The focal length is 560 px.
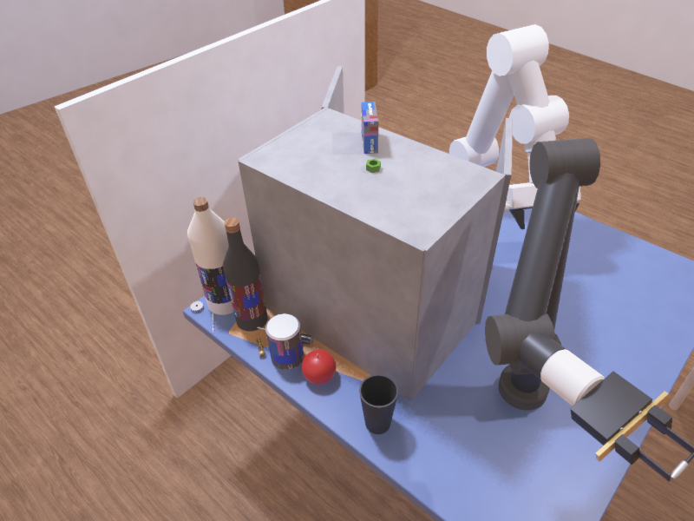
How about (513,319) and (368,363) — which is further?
(368,363)

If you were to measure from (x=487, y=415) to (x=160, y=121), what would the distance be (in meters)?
1.023

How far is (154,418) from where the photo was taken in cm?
185.9

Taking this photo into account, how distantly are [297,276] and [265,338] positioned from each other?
0.678 feet

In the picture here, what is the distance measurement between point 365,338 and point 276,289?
0.261 meters

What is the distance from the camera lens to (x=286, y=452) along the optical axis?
5.772ft

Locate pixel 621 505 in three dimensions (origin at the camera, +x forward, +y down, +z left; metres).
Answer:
(1.614, 0.706, -0.791)

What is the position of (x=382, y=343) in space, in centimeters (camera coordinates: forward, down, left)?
(112.2, 16.6, -7.0)

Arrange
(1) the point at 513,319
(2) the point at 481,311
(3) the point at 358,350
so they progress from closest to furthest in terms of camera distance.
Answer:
(1) the point at 513,319, (3) the point at 358,350, (2) the point at 481,311

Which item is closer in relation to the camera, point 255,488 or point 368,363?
point 368,363

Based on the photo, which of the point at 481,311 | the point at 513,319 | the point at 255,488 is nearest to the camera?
the point at 513,319

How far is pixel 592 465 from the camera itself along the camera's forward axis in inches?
41.84

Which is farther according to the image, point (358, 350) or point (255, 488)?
point (255, 488)

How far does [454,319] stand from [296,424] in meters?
0.873

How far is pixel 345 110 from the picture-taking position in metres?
1.917

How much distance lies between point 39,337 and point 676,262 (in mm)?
2154

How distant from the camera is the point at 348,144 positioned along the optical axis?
1128 mm

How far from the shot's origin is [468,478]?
1.051m

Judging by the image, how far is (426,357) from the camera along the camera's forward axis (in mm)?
1129

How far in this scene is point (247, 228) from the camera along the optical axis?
1.803 m

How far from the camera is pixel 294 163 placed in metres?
1.082

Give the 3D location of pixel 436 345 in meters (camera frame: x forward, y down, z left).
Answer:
(1.150, 0.174, -0.184)

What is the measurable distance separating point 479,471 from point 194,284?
3.403 feet
